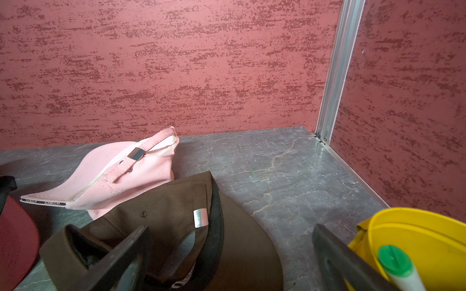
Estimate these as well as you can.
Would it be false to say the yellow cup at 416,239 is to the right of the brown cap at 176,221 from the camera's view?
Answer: no
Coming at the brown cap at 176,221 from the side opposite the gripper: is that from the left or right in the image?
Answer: left
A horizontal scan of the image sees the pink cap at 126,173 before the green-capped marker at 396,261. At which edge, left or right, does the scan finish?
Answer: right
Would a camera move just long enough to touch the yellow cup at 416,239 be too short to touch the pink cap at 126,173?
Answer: yes
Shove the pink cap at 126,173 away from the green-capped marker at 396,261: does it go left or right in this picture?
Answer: left
